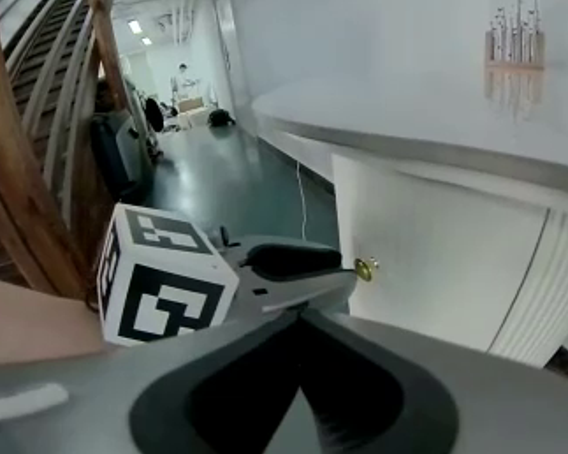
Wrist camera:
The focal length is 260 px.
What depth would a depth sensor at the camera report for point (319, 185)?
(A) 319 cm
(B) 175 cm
(B) 175 cm

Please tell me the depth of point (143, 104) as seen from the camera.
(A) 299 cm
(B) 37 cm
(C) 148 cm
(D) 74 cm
(A) 299 cm

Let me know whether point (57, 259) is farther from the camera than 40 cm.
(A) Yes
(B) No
(A) Yes

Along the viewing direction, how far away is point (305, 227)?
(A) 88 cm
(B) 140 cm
(B) 140 cm

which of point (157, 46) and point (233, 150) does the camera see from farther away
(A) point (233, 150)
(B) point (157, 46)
(B) point (157, 46)

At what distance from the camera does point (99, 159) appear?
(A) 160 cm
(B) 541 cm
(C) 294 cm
(A) 160 cm

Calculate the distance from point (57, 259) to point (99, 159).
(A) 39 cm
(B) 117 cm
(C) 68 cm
(B) 117 cm

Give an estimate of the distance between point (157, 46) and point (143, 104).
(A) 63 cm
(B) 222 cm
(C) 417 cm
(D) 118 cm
(B) 222 cm

